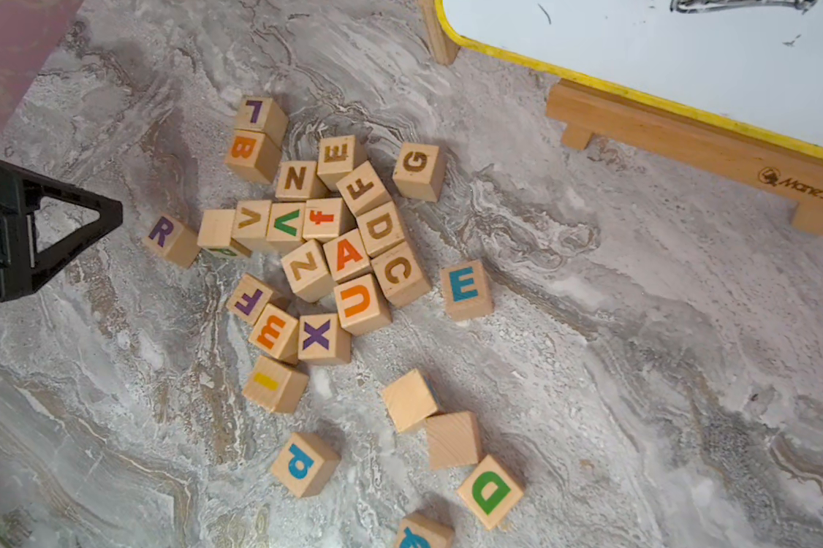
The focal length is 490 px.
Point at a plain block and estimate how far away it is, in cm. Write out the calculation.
Pixel: (454, 439)
Endpoints: (428, 444), (480, 435)
Size in the image = √((480 - 428)² + (444 - 435)²) = 53 px
Real size ≈ 3.3 cm
Depth = focal length · real size / size in the image = 490 · 3.3 / 53 = 30.5 cm
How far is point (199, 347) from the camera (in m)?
0.399
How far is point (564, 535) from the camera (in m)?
0.304
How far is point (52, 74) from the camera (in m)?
0.527
